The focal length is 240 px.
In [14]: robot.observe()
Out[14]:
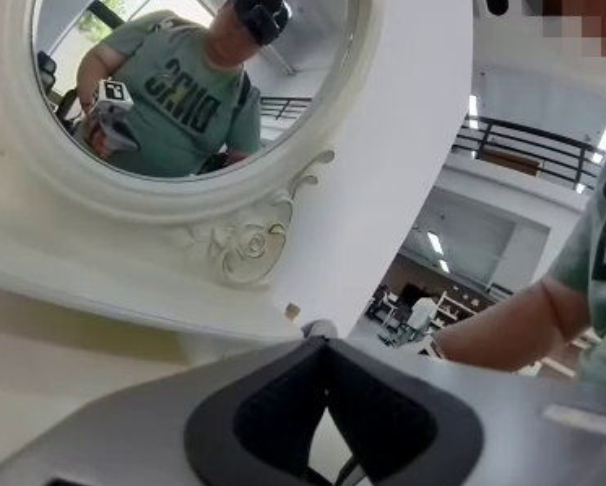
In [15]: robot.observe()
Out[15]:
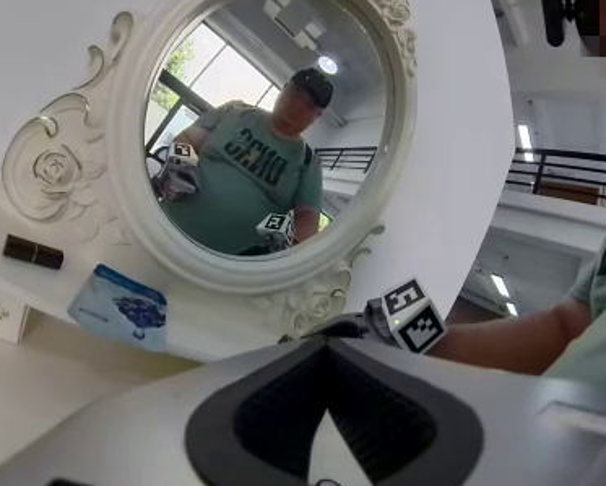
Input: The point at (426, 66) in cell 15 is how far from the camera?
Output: 49.3cm
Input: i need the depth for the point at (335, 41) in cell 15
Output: 41.4cm
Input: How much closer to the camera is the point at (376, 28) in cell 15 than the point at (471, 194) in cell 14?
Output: 196.8cm
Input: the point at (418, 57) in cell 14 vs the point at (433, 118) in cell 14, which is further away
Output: the point at (433, 118) in cell 14
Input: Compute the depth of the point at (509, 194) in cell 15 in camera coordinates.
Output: 229.0cm
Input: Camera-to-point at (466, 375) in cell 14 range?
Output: 6.9cm
